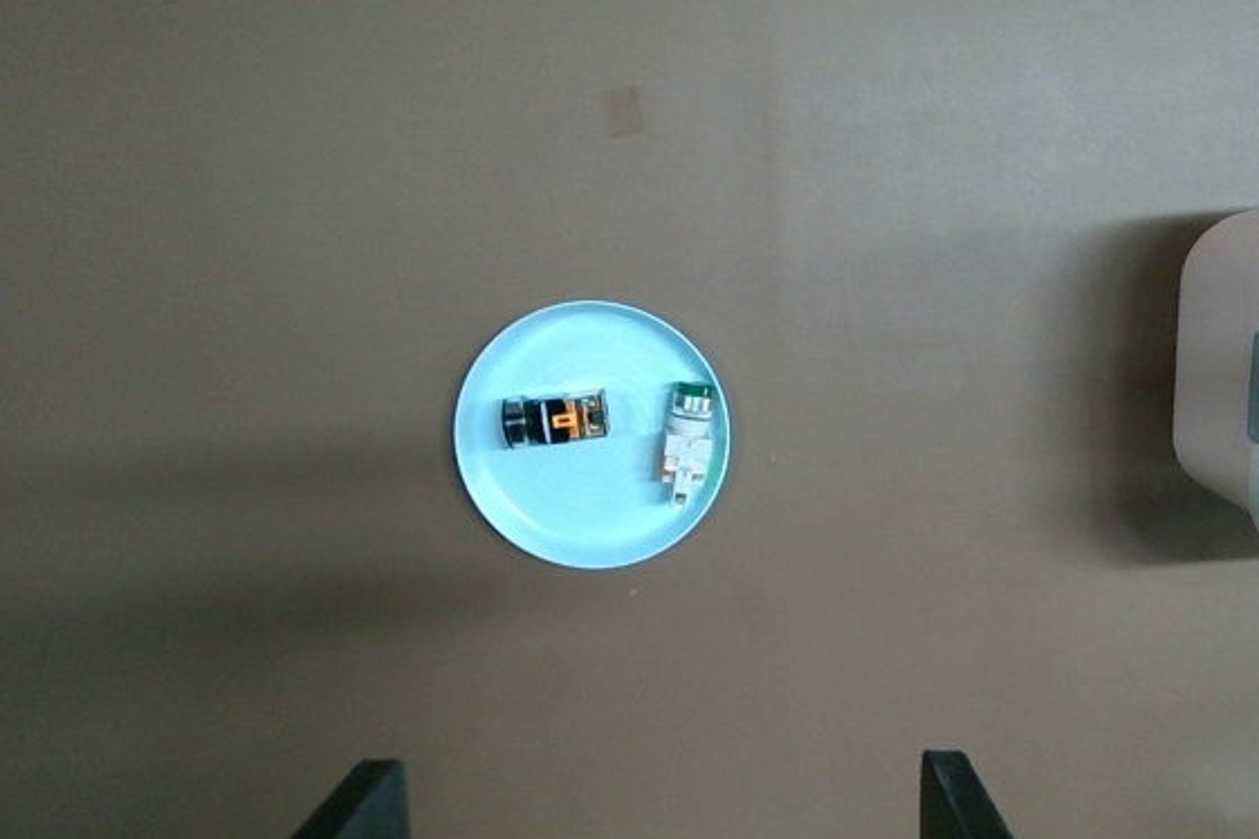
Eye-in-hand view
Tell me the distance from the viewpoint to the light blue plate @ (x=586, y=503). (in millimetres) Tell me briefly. In camera coordinates, the light blue plate @ (x=586, y=503) has a depth of 613 millimetres.
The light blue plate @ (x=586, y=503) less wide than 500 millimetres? Yes
